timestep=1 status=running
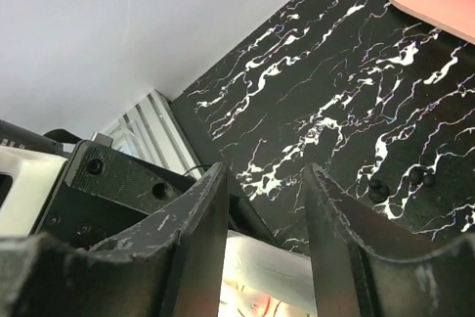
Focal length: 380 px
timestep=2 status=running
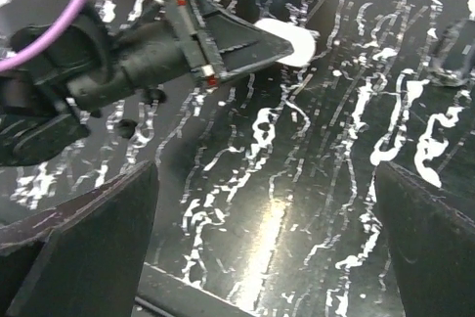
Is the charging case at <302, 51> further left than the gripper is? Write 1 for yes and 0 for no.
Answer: 0
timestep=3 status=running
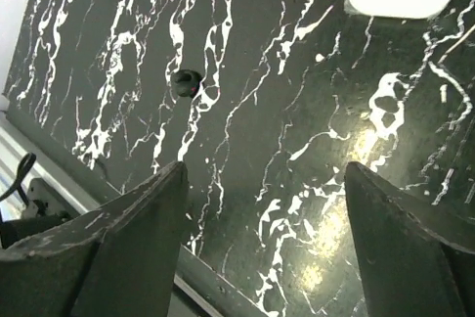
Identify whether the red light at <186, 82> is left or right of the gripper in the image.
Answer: left
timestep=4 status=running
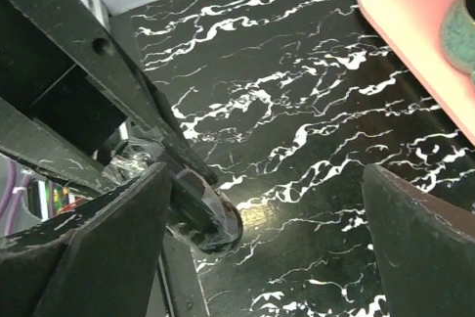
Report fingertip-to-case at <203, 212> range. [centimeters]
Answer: 3.1
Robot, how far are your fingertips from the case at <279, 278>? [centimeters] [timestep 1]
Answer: 4.5
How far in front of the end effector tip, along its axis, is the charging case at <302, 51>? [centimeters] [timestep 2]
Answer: 22.0
